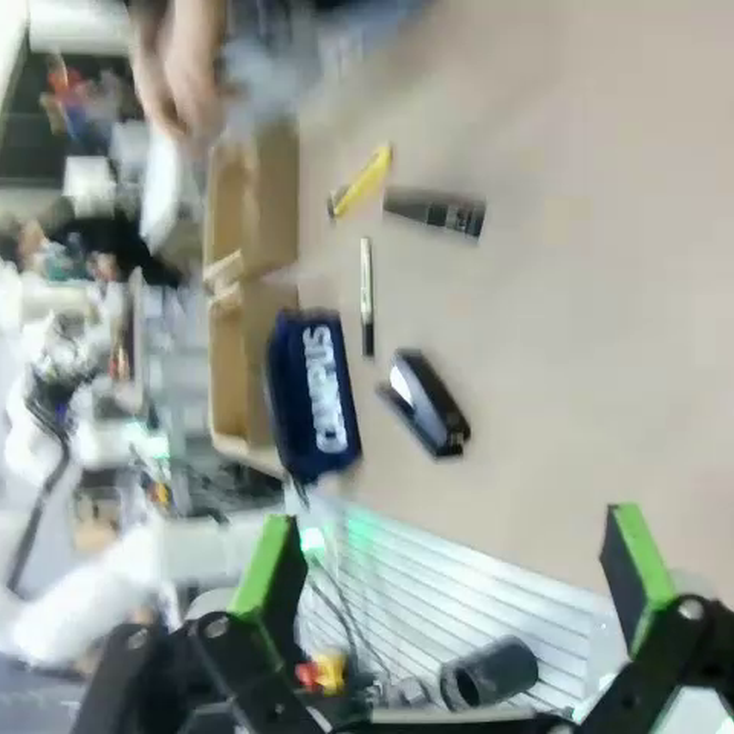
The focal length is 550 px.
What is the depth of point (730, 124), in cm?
28.7
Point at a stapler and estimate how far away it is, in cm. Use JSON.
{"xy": [413, 390], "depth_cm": 51.8}
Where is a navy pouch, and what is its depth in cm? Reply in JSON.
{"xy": [308, 378], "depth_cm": 65.9}
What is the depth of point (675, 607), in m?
0.094
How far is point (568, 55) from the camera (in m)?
0.385
